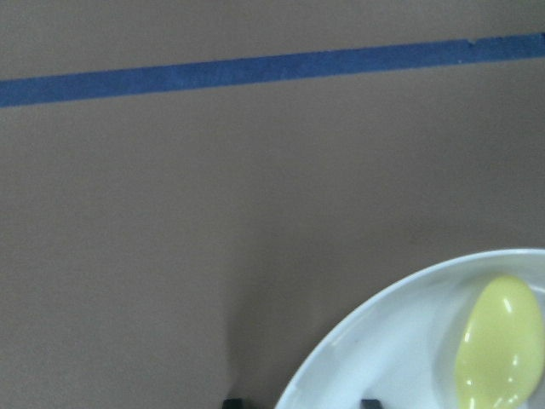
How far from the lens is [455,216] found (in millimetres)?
154

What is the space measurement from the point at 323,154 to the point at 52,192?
0.103 meters

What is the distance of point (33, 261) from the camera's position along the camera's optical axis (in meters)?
0.148

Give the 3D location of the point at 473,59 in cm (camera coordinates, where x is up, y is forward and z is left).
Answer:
(5.8, 15.4, -7.8)

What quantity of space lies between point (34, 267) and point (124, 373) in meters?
0.052

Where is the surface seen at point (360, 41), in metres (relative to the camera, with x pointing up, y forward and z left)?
(0.064, 0.153, -0.034)

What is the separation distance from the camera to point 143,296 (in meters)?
0.150

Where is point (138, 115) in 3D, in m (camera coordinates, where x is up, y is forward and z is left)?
(0.034, 0.149, 0.051)

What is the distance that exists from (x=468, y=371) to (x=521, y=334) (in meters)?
0.023

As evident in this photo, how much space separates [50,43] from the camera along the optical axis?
148mm

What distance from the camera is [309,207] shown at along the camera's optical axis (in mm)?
153

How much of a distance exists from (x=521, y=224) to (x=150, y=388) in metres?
0.157

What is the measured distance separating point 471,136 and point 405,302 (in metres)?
0.069

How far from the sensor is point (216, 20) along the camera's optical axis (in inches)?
5.93

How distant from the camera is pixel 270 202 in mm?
152

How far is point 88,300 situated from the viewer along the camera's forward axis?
149 mm

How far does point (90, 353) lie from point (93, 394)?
1.6 centimetres

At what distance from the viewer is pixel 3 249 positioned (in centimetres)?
14.7
